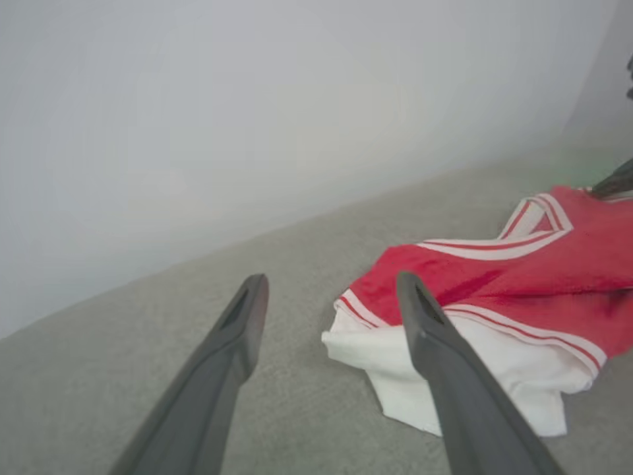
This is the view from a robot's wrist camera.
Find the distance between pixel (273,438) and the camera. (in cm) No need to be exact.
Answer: 19cm.
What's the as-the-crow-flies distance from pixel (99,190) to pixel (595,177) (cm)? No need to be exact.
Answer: 52cm.
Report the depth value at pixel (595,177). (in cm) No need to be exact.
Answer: 31cm.
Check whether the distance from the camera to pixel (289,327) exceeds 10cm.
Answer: Yes.
